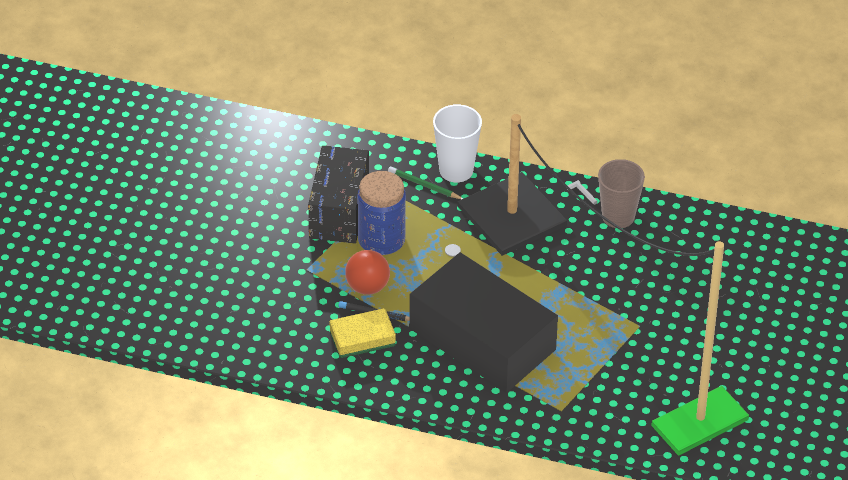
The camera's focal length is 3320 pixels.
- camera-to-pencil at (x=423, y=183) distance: 5.1 m.
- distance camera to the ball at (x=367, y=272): 4.9 m.
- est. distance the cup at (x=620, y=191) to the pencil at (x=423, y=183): 0.3 m.
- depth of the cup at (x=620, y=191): 5.0 m.
